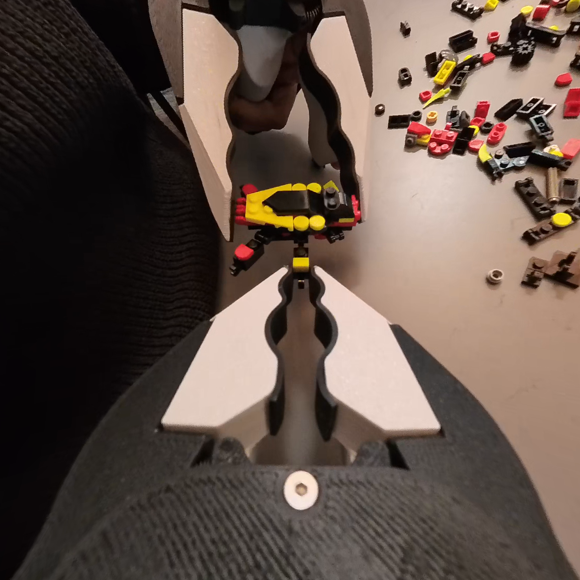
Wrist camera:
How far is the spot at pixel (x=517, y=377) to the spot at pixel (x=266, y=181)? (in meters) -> My estimate is 0.215 meters.
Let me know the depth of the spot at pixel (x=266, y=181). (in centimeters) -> It's 24.0 centimeters away.
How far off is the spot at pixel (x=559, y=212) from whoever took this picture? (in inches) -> About 6.3 inches.
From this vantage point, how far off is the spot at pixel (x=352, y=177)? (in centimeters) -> 15.3 centimeters.
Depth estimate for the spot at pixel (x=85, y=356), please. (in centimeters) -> Looks like 15.6 centimeters.
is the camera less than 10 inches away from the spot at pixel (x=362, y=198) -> yes
